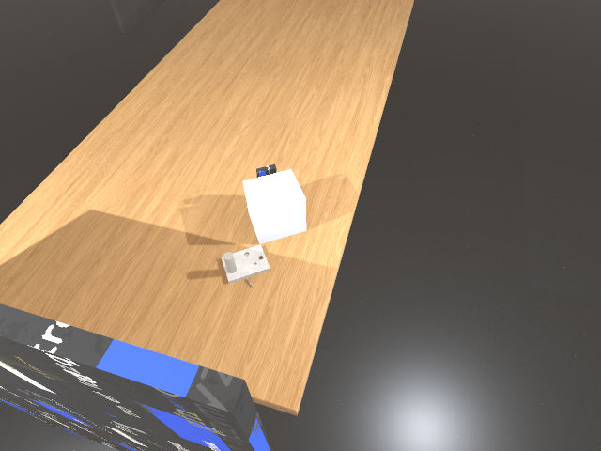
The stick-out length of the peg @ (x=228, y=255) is 5.3 centimeters.
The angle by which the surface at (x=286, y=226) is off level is 90 deg.
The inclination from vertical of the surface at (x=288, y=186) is 90 deg.
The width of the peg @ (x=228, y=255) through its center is 2.0 centimeters.
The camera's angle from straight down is 39 deg.
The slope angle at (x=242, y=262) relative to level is 0 deg.
